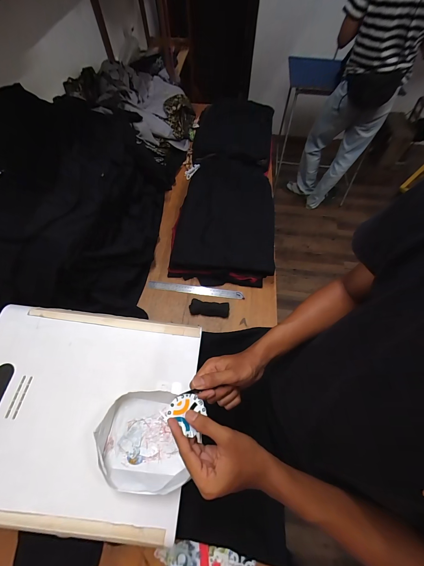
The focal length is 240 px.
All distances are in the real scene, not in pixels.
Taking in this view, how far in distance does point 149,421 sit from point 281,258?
1.571 meters

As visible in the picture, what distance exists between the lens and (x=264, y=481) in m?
0.306

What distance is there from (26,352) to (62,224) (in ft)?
1.006

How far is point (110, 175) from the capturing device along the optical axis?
0.754m

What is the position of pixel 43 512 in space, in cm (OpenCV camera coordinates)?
(-30.1, 40.9, 43.1)

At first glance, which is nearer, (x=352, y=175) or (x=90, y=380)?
(x=90, y=380)

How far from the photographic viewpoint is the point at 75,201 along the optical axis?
0.627 m

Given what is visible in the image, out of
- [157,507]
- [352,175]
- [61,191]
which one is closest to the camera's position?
[157,507]

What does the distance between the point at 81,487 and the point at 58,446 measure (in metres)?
0.089

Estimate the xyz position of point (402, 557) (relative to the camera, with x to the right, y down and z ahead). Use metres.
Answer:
(0.219, 0.315, 0.277)

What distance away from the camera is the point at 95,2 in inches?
41.38

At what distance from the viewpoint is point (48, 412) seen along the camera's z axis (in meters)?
0.506

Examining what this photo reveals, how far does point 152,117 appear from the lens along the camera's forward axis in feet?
3.330

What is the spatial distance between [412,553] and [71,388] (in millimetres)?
599

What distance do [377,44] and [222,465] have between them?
1.916 m

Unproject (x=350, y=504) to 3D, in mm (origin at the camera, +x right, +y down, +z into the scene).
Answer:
(184, 294, 321)

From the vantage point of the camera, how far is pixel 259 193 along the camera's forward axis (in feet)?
3.340

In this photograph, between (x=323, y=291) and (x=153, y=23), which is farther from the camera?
(x=153, y=23)

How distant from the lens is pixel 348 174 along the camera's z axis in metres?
2.101

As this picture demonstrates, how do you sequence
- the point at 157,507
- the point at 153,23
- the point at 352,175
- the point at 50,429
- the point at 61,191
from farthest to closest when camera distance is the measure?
the point at 352,175, the point at 153,23, the point at 61,191, the point at 50,429, the point at 157,507

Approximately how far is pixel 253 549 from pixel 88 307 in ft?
2.356

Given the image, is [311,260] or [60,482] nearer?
[60,482]

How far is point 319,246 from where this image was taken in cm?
192.4
